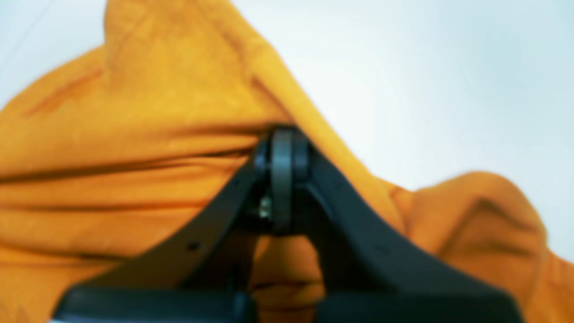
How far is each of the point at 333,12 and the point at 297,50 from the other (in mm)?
30

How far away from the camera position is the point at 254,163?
9.4 centimetres

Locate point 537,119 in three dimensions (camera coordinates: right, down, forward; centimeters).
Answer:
(11.6, -2.0, 11.3)

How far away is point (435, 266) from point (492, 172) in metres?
0.086

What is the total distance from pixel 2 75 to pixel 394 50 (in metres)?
0.229

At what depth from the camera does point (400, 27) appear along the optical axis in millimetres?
129

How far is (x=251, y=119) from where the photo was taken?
12.3 centimetres

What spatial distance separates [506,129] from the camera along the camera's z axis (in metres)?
0.113

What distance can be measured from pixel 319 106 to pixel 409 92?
1.77 inches

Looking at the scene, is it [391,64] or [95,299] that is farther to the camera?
[391,64]

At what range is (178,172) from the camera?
0.413ft

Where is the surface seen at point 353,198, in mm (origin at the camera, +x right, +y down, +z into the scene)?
(20, 11, 76)

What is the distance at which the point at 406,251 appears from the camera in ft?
0.190

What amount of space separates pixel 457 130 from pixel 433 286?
0.092 metres

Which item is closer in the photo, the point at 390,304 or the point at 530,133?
the point at 390,304

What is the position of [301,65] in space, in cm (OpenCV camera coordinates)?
(0.7, -5.0, 12.9)

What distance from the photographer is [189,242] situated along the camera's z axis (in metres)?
0.060

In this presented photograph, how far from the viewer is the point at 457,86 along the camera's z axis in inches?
4.71

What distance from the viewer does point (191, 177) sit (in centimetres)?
12.6

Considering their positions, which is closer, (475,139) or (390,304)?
(390,304)
